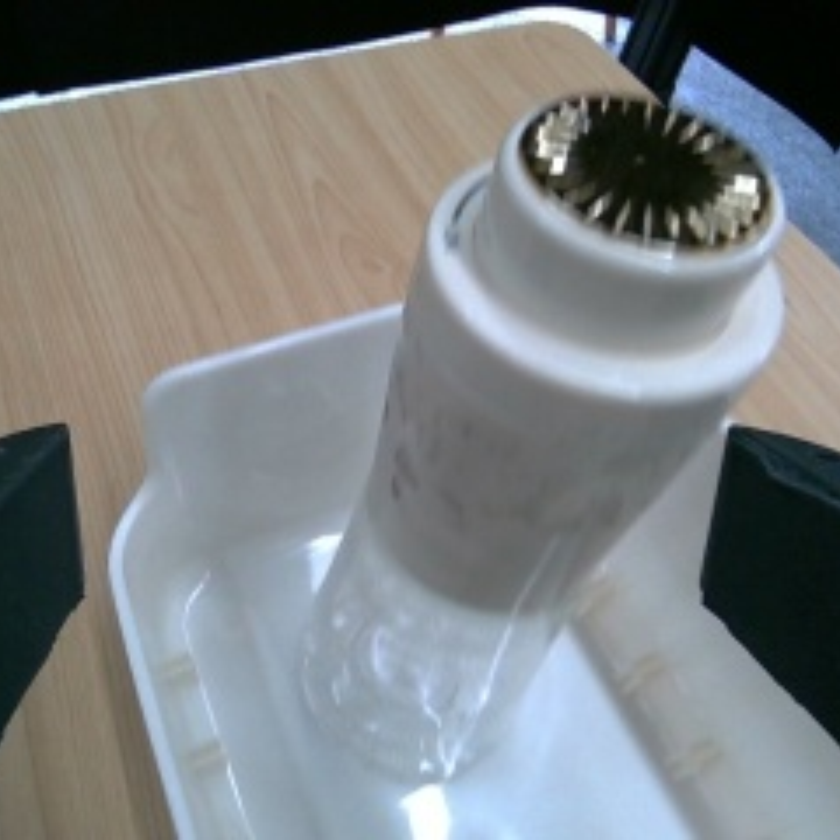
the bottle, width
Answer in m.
0.040
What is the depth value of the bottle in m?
0.081
